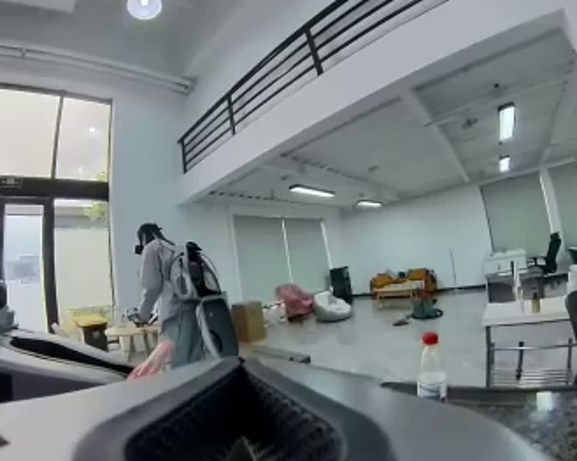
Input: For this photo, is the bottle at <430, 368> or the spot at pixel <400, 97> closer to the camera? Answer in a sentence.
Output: For the bottle at <430, 368> versus the spot at pixel <400, 97>, closer to the camera is the bottle at <430, 368>.
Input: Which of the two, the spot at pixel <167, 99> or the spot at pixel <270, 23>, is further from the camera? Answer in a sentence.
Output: Between the spot at pixel <167, 99> and the spot at pixel <270, 23>, the one lying at greater depth is the spot at pixel <167, 99>.
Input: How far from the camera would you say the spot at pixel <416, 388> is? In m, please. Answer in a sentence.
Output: Measured from the camera, the spot at pixel <416, 388> is 0.68 m away.
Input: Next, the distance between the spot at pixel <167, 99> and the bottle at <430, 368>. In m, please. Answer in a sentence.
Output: In the real scene, the spot at pixel <167, 99> and the bottle at <430, 368> are separated by 5.33 m, point to point.
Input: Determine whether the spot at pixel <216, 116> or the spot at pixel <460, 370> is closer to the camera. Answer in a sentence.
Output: In the comparison between the spot at pixel <216, 116> and the spot at pixel <460, 370>, the closer to the camera is the spot at pixel <460, 370>.
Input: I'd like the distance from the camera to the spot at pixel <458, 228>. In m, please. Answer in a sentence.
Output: In camera coordinates, the spot at pixel <458, 228> has a depth of 5.70 m.
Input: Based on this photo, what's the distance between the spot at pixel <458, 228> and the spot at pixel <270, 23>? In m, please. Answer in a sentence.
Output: Between the spot at pixel <458, 228> and the spot at pixel <270, 23>, the distance is 5.57 m.
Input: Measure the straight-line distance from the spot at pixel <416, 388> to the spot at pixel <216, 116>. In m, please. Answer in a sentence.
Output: The vector from the spot at pixel <416, 388> to the spot at pixel <216, 116> has a length of 3.83 m.
